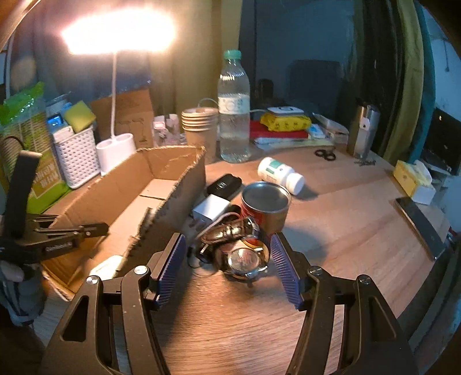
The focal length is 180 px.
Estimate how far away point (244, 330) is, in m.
0.123
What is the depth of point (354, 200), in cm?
26.3
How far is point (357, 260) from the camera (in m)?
0.168
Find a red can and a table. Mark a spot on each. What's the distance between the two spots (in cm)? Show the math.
Red can: at (265, 205), depth ≈ 17.8 cm
Table: at (346, 231), depth ≈ 21.1 cm
Gap in the image plane ≈ 14.0 cm
Depth gap = 21.1 - 17.8 = 3.3 cm
Total distance = √(gap in the image plane² + depth gap²) = √(14.0² + 3.3²) = 14.4 cm
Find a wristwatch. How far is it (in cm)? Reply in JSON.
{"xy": [245, 257], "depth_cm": 16.6}
